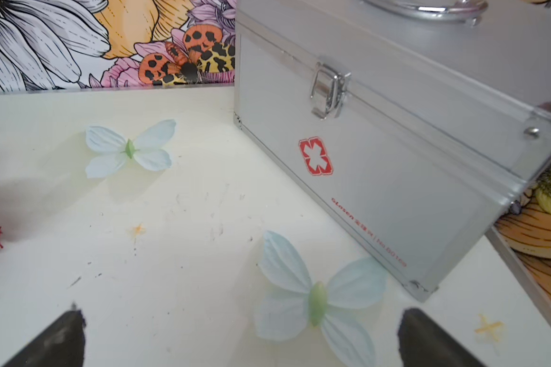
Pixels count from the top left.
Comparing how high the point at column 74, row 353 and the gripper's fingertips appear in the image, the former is lower.
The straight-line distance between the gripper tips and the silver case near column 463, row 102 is 15.3 cm.
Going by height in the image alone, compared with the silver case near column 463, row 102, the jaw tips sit lower.
